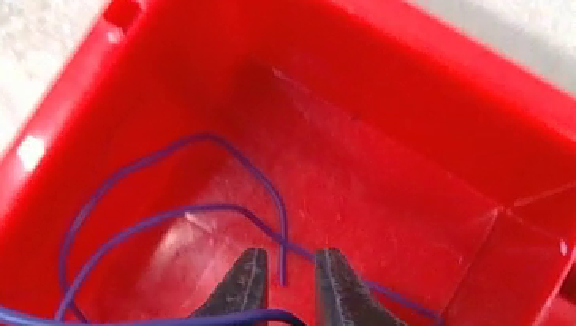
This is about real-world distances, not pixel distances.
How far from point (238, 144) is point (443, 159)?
0.214ft

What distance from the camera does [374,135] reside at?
220mm

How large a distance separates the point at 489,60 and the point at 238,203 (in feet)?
0.330

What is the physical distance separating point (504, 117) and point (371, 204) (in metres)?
0.074

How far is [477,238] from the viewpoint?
214 mm

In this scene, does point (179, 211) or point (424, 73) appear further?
point (179, 211)

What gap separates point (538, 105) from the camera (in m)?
0.144

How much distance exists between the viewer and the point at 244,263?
134mm

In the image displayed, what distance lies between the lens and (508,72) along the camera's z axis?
0.145 meters

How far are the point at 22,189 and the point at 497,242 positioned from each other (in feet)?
0.427

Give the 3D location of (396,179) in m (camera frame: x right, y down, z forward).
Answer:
(0.034, 0.005, 0.218)

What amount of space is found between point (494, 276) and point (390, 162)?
0.054 meters

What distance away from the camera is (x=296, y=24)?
0.170 m

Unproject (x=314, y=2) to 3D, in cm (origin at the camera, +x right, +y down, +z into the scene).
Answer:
(0.6, -3.5, 15.2)

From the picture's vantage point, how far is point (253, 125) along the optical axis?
223 millimetres

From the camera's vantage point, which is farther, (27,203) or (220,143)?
(220,143)

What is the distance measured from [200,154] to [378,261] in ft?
0.218

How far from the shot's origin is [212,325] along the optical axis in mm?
97

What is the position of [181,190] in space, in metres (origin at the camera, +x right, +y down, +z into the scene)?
(-0.034, 0.009, 0.221)

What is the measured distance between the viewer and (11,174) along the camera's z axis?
0.144 meters
